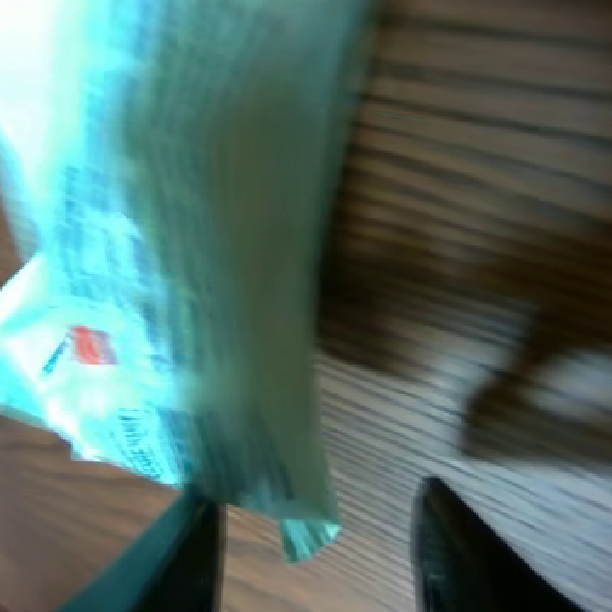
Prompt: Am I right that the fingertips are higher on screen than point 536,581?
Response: yes

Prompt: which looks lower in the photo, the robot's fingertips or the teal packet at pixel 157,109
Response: the robot's fingertips

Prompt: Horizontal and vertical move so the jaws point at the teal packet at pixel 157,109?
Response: left 1.8 cm and up 6.5 cm

